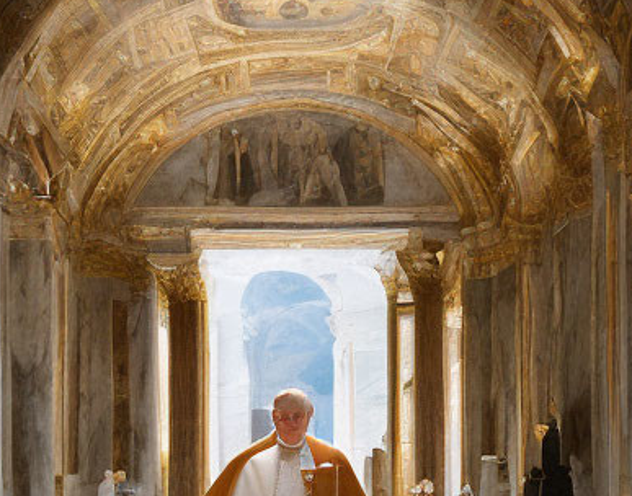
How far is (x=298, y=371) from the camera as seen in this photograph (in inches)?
2031

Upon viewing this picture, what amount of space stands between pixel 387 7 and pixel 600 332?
22.2 feet

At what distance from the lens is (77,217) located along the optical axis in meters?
27.1

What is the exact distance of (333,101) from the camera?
28.3 m

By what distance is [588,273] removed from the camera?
21806 mm

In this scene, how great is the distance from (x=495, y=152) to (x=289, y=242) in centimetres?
468

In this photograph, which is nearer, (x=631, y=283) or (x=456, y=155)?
(x=631, y=283)

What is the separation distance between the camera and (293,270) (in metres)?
42.4

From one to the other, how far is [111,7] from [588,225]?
7.94m

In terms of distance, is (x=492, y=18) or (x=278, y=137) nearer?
(x=492, y=18)

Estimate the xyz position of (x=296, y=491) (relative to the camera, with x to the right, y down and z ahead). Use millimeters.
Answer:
(-68, 860, 5135)

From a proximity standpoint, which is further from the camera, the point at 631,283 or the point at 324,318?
the point at 324,318

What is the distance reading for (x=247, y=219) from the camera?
28654mm

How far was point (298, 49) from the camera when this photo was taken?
26082mm

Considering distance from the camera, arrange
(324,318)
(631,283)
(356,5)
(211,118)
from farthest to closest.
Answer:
(324,318)
(211,118)
(356,5)
(631,283)

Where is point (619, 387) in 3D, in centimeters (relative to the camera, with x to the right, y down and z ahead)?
(410, 189, 1950)

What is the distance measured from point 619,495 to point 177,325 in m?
13.1

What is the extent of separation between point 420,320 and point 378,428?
51.8 feet

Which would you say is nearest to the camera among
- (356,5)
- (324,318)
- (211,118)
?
(356,5)

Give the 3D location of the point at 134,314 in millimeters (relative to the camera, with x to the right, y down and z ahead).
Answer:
(-3506, 1286, 28502)

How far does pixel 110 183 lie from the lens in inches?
1097

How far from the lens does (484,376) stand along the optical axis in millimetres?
27855

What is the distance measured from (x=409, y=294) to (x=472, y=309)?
255cm
